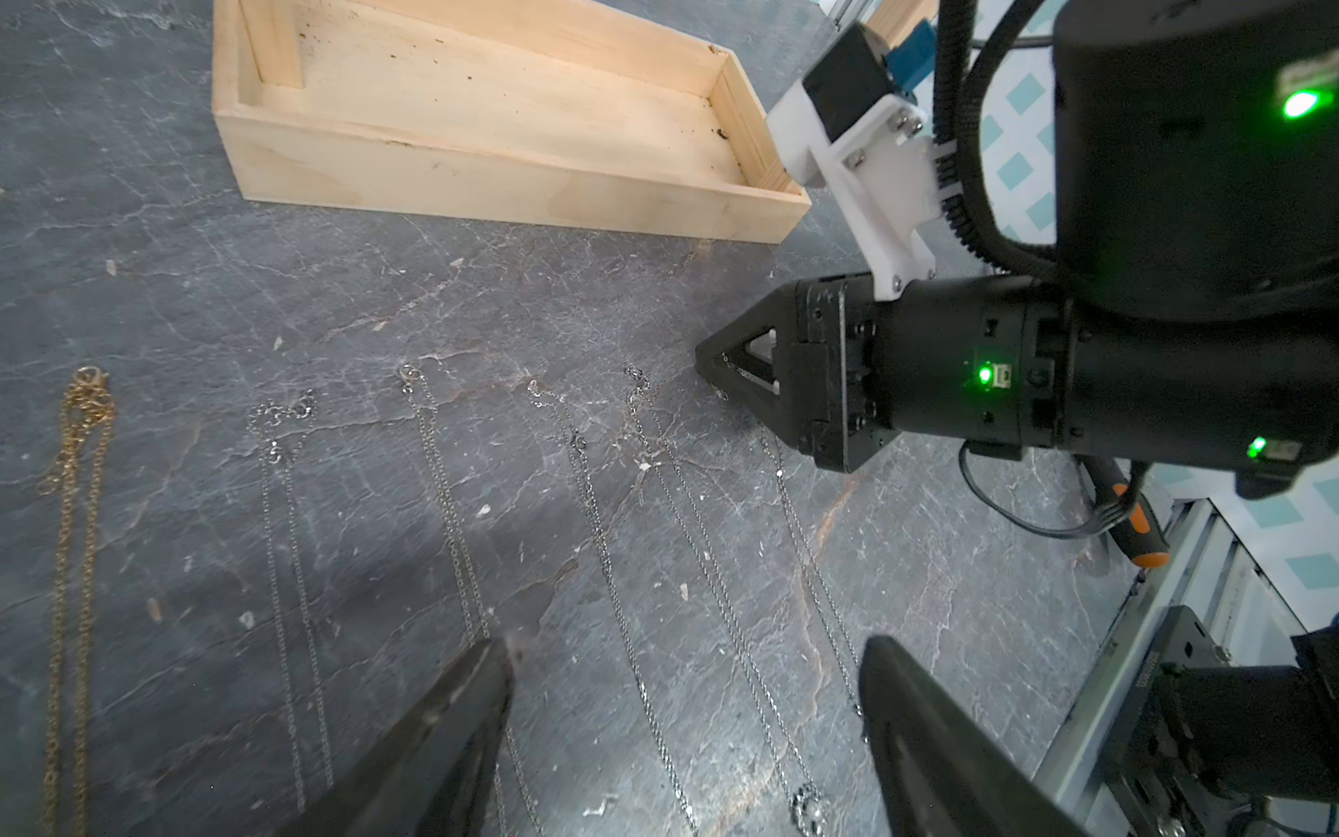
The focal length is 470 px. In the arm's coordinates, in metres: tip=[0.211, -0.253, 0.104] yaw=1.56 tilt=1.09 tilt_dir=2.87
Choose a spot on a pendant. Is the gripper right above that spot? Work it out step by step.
Pendant: pixel (806, 803)
Spot straight below the gripper: (563, 691)
Offset right in the picture ~ 0.102 m
Offset up in the picture ~ -0.035 m
Picture right, in the arm's axes = (cos(yaw), sin(yaw)) = (cos(1.56), sin(1.56)) = (0.011, 1.000)
Picture up, in the arm's axes = (-sin(yaw), cos(yaw)) = (-1.000, 0.011)
Move = offset right * picture right + offset up * picture up = 0.102 * (0.011, 1.000) + (-0.035) * (-1.000, 0.011) = (0.036, 0.102) m
Goal = tip + move = (0.211, -0.253) + (0.036, 0.102) = (0.247, -0.151) m
Distance to move = sqrt(0.036**2 + 0.102**2) = 0.108 m
Lined up (within 0.02 m)? 0.108 >= 0.02, so no
